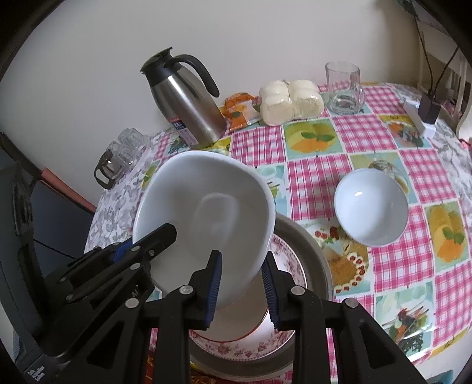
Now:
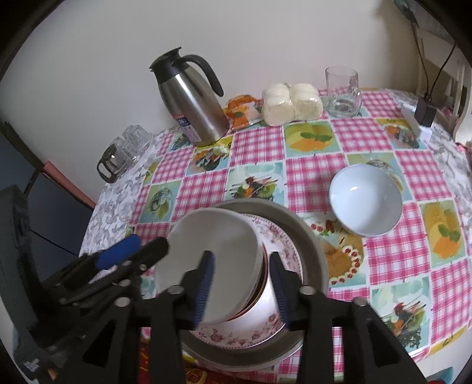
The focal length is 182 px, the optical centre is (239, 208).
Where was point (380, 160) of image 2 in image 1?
[384, 161]
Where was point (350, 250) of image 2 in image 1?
[355, 257]
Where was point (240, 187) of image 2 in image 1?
hidden
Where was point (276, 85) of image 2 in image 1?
[274, 82]
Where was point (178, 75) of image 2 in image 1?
[170, 77]
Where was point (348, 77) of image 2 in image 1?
[349, 73]
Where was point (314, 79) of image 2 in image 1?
[314, 74]
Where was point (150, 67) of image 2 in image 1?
[141, 69]
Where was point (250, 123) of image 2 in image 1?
[248, 123]
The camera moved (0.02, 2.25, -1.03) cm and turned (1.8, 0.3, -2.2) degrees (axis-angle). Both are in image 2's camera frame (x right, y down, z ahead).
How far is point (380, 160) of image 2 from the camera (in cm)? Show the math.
Same point in image 1: (384, 161)
Lens distortion: too large to triangulate
Depth by eye ≈ 26.5 cm
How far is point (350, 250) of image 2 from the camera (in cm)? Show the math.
Same point in image 1: (355, 257)
Lens distortion: too large to triangulate
Depth by eye ≈ 22.5 cm
